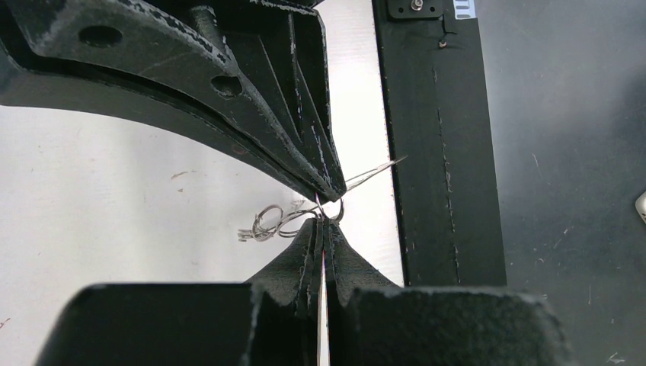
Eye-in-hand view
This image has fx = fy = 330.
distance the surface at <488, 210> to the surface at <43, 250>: 19.3 inches
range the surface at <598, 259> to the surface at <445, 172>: 10.0 inches
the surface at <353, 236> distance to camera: 15.0 inches
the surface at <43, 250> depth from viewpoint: 12.8 inches
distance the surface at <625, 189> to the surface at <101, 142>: 25.7 inches
